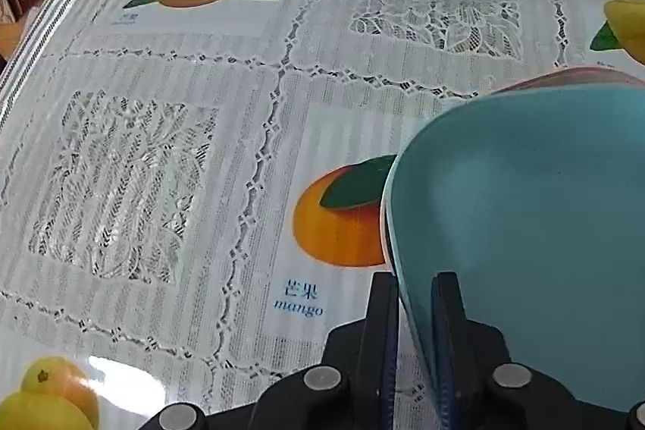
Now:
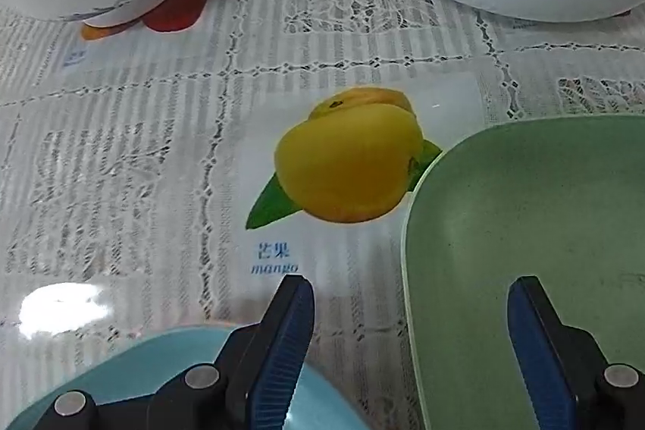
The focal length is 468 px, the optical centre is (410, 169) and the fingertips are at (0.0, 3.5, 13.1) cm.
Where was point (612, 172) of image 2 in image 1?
out of view
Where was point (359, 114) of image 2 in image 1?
out of view
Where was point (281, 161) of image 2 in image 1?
[609, 15]
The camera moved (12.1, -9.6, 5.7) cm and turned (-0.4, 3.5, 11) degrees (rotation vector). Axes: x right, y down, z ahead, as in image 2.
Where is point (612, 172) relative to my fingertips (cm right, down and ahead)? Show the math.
In image 1: out of view, so can't triangulate
Estimated depth ≈ 17.4 cm
Right of the camera ≈ 8.0 cm
Down from the camera ≈ 0.1 cm
From the fingertips = (right, down, depth) - fingertips = (8.0, 0.1, 17.4) - (0.0, 3.5, 13.1) = (8.0, -3.4, 4.3) cm
Between the fingers? no
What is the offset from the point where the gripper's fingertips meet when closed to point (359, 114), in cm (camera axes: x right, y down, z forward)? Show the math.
In image 1: out of view, so can't triangulate
Estimated depth ≈ 18.2 cm
Right of the camera = (x - centre x) × depth / focal length = (359 - 410) × 18.2 / 468 = -2.0 cm
Down from the camera = (y - centre y) × depth / focal length = (114 - 169) × 18.2 / 468 = -2.1 cm
From the fingertips = (right, down, depth) - fingertips = (-2.0, -2.1, 18.2) - (0.0, 3.5, 13.1) = (-2.0, -5.6, 5.1) cm
Between the fingers? no
